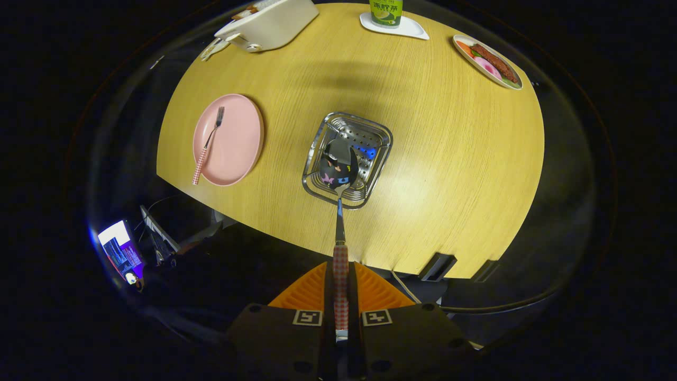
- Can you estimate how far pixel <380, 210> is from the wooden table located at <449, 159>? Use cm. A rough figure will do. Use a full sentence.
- Taking depth into account, the wooden table located at <449, 159> and pixel <380, 210> are 15 centimetres apart.
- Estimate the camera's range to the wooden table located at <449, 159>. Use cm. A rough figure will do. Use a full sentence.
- The wooden table located at <449, 159> has a depth from the camera of 23 centimetres.
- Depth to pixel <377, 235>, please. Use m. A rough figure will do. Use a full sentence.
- From where the picture was taken, pixel <377, 235> is about 0.29 metres away.
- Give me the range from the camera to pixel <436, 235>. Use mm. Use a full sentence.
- In camera coordinates, pixel <436, 235> has a depth of 277 millimetres.
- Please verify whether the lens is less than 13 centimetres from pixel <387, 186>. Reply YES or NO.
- NO
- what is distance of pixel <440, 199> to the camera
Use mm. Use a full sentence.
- Measured from the camera, pixel <440, 199> is 257 millimetres away.
